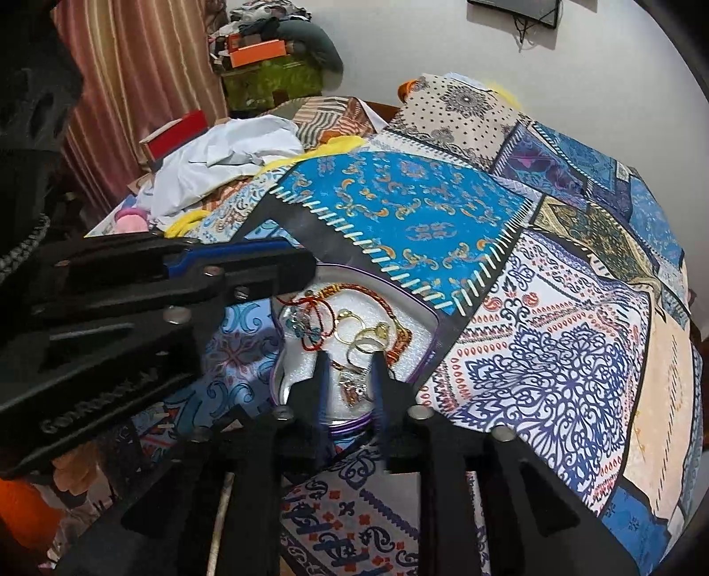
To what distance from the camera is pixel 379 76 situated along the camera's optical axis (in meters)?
1.154

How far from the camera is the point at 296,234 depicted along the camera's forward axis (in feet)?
0.732

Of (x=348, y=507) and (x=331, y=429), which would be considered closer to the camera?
(x=348, y=507)

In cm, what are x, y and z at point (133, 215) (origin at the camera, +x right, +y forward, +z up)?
(-48.5, 47.1, 17.8)

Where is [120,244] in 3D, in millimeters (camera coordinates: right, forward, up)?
(-98, 88, 21)

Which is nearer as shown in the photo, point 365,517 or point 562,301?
point 365,517

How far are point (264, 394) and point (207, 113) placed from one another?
1777mm

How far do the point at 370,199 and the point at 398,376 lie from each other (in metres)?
0.161

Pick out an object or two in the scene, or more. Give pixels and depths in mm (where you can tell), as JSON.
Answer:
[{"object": "red cord bracelet", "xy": [330, 305]}, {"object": "small pendant", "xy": [352, 388], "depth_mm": 135}]

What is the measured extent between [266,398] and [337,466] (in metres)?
0.064

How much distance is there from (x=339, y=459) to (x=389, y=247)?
0.529ft

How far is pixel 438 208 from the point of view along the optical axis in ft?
0.776

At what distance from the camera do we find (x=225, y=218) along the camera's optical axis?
0.272 metres

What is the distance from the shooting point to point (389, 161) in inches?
10.63

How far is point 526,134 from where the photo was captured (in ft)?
1.288

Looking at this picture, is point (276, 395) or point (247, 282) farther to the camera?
point (276, 395)

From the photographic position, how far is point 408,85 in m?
0.472

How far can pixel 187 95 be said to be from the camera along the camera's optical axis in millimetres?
1089
